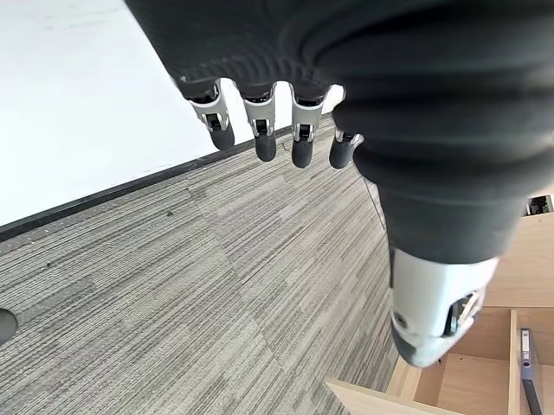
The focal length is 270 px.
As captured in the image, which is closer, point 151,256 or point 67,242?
point 67,242

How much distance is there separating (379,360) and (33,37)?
134.4 cm

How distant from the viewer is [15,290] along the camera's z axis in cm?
44.0

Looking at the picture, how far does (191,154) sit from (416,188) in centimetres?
66.7

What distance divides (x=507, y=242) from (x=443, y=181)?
25 millimetres

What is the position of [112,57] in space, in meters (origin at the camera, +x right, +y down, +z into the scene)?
(-0.203, -0.197, 0.324)

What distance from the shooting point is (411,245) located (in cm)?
7.0

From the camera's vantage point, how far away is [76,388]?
46.4cm

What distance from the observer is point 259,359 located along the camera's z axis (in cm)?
72.9

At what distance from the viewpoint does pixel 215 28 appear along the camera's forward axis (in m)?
0.063

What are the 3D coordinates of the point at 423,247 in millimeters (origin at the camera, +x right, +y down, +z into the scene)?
(35, 6, 67)

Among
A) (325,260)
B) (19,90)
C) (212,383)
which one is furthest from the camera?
(325,260)

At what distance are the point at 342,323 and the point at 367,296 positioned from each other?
0.234 metres

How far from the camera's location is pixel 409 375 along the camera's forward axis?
1151 mm

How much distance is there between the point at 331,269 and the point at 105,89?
0.885 metres

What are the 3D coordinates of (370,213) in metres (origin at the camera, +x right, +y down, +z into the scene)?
(0.451, -0.045, 1.384)

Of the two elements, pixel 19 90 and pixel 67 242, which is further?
pixel 67 242

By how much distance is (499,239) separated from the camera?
6.2 centimetres

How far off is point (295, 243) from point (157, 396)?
556mm

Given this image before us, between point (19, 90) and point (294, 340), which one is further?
point (294, 340)

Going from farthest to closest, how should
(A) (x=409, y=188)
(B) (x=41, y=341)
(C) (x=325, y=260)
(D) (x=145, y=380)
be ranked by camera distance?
1. (C) (x=325, y=260)
2. (D) (x=145, y=380)
3. (B) (x=41, y=341)
4. (A) (x=409, y=188)

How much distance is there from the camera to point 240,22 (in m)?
0.060

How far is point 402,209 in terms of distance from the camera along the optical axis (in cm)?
6.7
